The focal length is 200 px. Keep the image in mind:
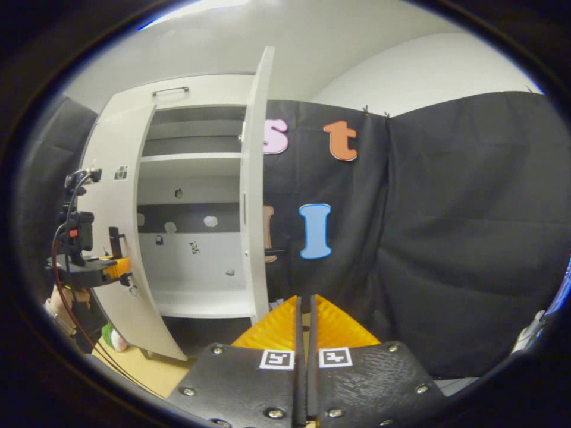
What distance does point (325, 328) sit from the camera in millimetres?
92

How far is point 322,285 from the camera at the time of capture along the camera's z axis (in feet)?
2.850

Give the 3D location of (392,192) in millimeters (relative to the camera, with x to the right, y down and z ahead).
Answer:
(530, -123, 833)

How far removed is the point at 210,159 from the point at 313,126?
62.6cm

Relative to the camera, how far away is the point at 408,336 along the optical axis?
1.837 feet

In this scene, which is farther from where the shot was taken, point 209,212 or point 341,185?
point 341,185

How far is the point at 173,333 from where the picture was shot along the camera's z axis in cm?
42.9

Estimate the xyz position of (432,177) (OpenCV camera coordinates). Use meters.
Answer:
(0.608, -0.182, 0.612)

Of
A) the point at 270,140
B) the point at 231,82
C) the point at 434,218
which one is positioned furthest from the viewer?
the point at 270,140

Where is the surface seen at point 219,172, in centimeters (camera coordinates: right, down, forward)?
(-22.3, -15.9, 60.0)

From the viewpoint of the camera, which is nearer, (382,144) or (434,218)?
(434,218)

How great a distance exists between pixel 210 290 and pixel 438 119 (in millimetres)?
1236

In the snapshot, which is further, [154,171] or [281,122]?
[281,122]

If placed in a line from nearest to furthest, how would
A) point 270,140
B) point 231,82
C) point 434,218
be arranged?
point 231,82, point 434,218, point 270,140

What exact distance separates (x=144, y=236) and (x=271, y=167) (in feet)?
2.162

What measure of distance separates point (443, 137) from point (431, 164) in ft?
0.520

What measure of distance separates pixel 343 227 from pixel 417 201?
14.96 inches

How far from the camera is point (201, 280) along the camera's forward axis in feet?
2.210

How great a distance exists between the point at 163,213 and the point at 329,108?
989 millimetres

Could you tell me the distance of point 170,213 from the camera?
0.644 meters

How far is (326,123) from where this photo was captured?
863 millimetres

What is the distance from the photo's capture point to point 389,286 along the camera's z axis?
0.760 meters

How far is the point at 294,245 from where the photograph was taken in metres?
0.856
